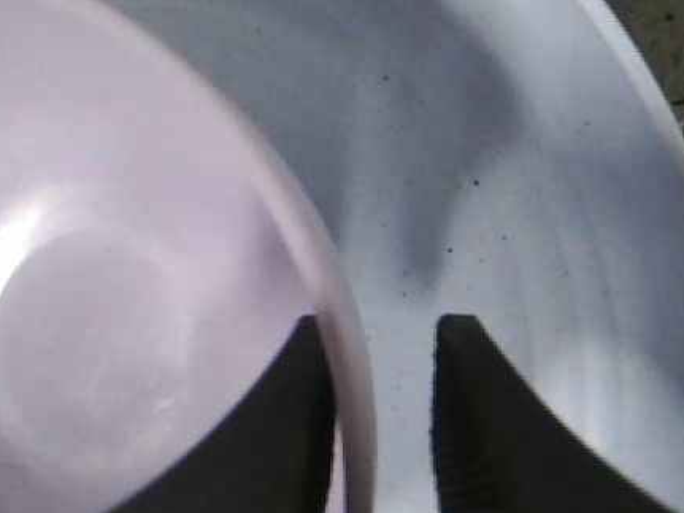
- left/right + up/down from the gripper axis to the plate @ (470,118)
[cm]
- right 1.4 centimeters, up 3.1 centimeters
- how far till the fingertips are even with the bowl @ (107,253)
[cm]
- approx. 3.2 centimeters
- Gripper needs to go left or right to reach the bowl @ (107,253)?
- left
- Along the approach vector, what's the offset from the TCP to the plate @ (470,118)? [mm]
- approx. 28 millimeters
